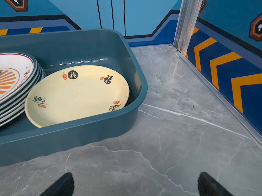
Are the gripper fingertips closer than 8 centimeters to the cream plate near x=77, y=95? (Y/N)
N
